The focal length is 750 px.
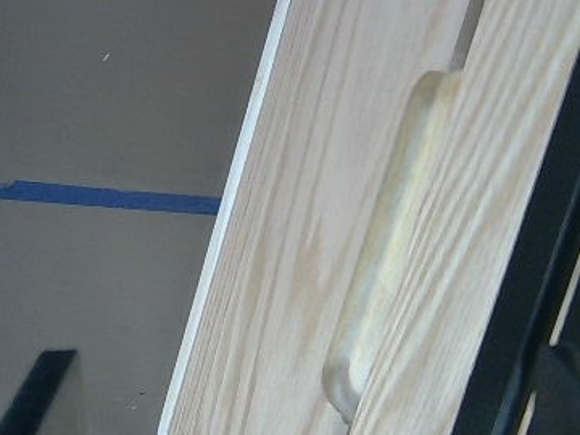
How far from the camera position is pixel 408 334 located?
24.1 centimetres

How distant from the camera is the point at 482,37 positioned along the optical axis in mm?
236

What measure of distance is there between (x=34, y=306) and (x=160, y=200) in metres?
0.083

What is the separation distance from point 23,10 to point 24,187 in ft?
0.275

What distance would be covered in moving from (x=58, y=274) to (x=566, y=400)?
29.4 cm

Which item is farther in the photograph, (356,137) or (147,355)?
(147,355)

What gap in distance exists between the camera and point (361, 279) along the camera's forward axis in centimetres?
26.8

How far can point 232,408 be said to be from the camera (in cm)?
34.4

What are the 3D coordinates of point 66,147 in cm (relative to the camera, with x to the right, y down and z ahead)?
(-10.9, -3.4, 36.2)

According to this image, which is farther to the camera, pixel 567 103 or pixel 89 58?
pixel 89 58

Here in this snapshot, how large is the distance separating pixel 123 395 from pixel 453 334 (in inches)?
9.50

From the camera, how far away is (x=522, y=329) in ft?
0.537

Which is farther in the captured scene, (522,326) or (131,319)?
(131,319)

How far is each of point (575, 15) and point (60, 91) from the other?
0.239 m

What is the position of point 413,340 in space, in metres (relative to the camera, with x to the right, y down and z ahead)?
(0.038, 0.038, 0.238)

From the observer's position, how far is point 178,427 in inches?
15.57

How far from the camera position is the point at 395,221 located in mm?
261

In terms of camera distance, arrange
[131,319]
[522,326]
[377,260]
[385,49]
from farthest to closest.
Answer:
1. [131,319]
2. [385,49]
3. [377,260]
4. [522,326]

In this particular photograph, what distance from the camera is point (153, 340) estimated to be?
1.342 ft

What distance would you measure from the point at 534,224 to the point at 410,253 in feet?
0.282

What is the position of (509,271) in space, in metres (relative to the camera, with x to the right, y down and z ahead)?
(0.049, 0.012, 0.170)

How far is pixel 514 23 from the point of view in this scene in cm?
22.4

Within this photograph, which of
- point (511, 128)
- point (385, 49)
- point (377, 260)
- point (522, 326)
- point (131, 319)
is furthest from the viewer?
point (131, 319)
